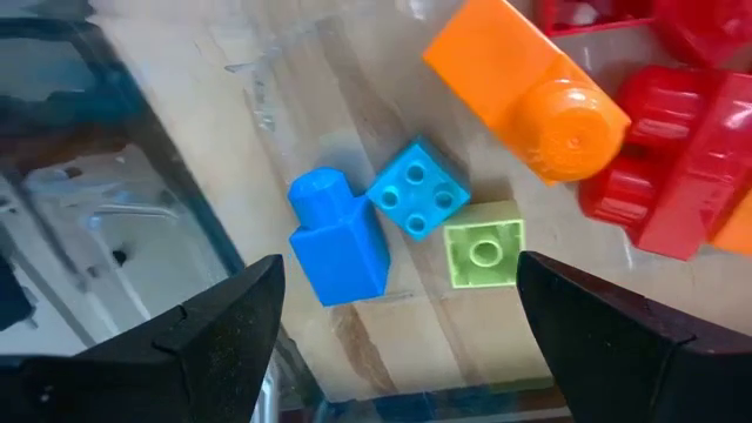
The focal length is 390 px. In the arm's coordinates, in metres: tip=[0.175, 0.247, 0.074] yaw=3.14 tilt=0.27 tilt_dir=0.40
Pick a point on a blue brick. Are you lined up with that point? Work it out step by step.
Blue brick: at (338, 239)
Spot straight below the gripper: (434, 195)
Offset right in the picture ≈ -0.038 m
Offset up in the picture ≈ -0.020 m
Picture right, in the arm's axes = (cos(yaw), sin(yaw)) = (cos(3.14), sin(3.14)) = (-1.000, 0.002)
Picture up, in the arm's axes = (-sin(yaw), cos(yaw)) = (-0.002, -1.000)
Move = offset right × picture right + offset up × picture up = -0.038 × (-1.000, 0.002) + (-0.020) × (-0.002, -1.000) = (0.038, 0.020) m
New position = tip + move = (0.175, 0.247) + (0.038, 0.020) = (0.213, 0.267) m
Length of the move = √(0.038² + 0.020²) = 0.043 m
Lined up (within 0.02 m)? 0.043 ≥ 0.02, so no
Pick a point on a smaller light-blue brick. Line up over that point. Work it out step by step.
Smaller light-blue brick: at (417, 189)
Spot straight below the gripper: (434, 195)
Offset right in the picture ≈ -0.007 m
Offset up in the picture ≈ 0.002 m
Picture right, in the arm's axes = (cos(yaw), sin(yaw)) = (cos(3.14), sin(3.14)) = (-1.000, 0.002)
Picture up, in the arm's axes = (-sin(yaw), cos(yaw)) = (-0.002, -1.000)
Move = offset right × picture right + offset up × picture up = -0.007 × (-1.000, 0.002) + 0.002 × (-0.002, -1.000) = (0.007, -0.002) m
New position = tip + move = (0.175, 0.247) + (0.007, -0.002) = (0.182, 0.245) m
Length of the move = √(0.007² + (-0.002)²) = 0.007 m
Lined up to begin with (within 0.02 m)? 0.007 < 0.02, so yes
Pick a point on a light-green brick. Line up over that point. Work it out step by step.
Light-green brick: at (484, 249)
Spot straight below the gripper: (434, 195)
Offset right in the picture ≈ 0.023 m
Offset up in the picture ≈ -0.025 m
Picture right, in the arm's axes = (cos(yaw), sin(yaw)) = (cos(3.14), sin(3.14)) = (-1.000, 0.002)
Picture up, in the arm's axes = (-sin(yaw), cos(yaw)) = (-0.002, -1.000)
Move = offset right × picture right + offset up × picture up = 0.023 × (-1.000, 0.002) + (-0.025) × (-0.002, -1.000) = (-0.023, 0.025) m
New position = tip + move = (0.175, 0.247) + (-0.023, 0.025) = (0.152, 0.272) m
Length of the move = √((-0.023)² + 0.025²) = 0.034 m
Lined up to begin with (within 0.02 m)? 0.034 ≥ 0.02, so no
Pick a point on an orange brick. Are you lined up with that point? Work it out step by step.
Orange brick: at (529, 87)
Spot straight below the gripper: (434, 195)
Offset right in the picture ≈ 0.028 m
Offset up in the picture ≈ 0.047 m
Picture right, in the arm's axes = (cos(yaw), sin(yaw)) = (cos(3.14), sin(3.14)) = (-1.000, 0.002)
Picture up, in the arm's axes = (-sin(yaw), cos(yaw)) = (-0.002, -1.000)
Move = offset right × picture right + offset up × picture up = 0.028 × (-1.000, 0.002) + 0.047 × (-0.002, -1.000) = (-0.028, -0.047) m
New position = tip + move = (0.175, 0.247) + (-0.028, -0.047) = (0.147, 0.200) m
Length of the move = √((-0.028)² + (-0.047)²) = 0.055 m
Lined up (within 0.02 m)? 0.055 ≥ 0.02, so no
